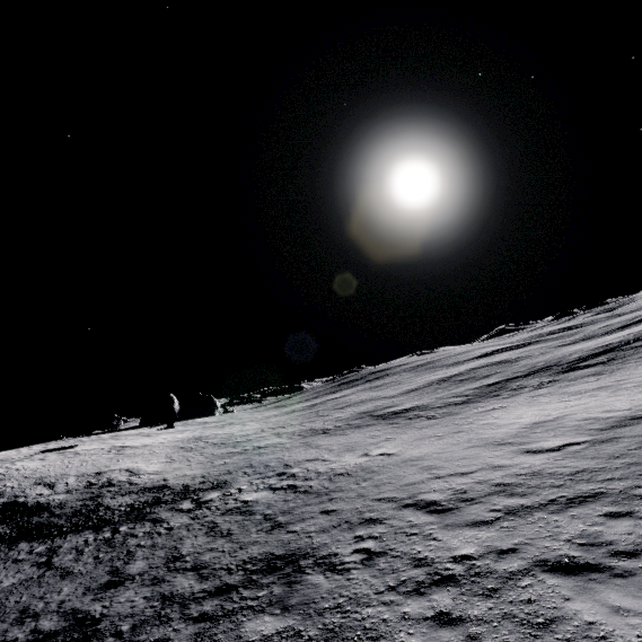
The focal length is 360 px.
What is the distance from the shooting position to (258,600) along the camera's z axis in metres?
8.42

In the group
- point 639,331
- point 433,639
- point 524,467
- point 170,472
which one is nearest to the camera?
point 433,639

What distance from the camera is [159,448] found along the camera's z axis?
40.3 m

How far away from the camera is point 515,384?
27.6 meters

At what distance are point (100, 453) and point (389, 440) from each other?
36093mm

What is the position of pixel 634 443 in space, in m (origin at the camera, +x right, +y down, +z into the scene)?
(8.89, 3.51, 10.17)

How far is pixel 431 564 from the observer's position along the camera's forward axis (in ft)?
24.6

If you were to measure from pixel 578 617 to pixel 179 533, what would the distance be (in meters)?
14.4

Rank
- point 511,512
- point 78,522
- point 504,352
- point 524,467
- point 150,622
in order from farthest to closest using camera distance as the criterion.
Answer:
point 504,352 > point 78,522 > point 524,467 > point 150,622 > point 511,512

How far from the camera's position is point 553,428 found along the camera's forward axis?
46.3ft

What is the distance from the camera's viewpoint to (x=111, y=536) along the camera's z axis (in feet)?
56.7

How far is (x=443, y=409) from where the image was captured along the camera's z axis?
86.3 feet

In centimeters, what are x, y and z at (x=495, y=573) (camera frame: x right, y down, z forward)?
(315, 456, 655)

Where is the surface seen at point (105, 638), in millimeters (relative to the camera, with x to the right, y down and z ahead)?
(-5267, 7786, 9114)

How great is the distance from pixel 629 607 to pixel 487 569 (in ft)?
7.29

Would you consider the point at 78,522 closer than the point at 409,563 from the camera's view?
No

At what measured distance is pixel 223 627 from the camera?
7827 mm

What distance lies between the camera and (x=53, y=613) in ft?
37.6

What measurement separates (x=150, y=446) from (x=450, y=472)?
133 feet

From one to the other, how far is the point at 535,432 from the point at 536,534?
8026 millimetres

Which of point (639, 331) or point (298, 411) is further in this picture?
point (298, 411)

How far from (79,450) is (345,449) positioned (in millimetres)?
40721

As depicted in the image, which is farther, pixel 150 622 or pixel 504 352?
pixel 504 352
